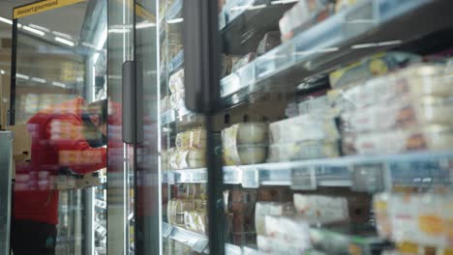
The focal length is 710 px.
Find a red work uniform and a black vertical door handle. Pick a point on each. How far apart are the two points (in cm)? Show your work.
Red work uniform: at (52, 158), depth ≈ 413.0 cm
Black vertical door handle: at (133, 102), depth ≈ 265.3 cm
Offset in the image plane ≈ 71.6 cm
Depth offset = 413.0 - 265.3 = 147.7 cm
Distance = √(offset in the image plane² + depth offset²) = √(71.6² + 147.7²) = 164.1 cm
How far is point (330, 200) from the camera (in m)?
1.802
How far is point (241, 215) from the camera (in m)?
2.211
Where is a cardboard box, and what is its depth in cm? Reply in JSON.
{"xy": [20, 145], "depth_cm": 340.2}
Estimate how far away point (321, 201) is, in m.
1.823
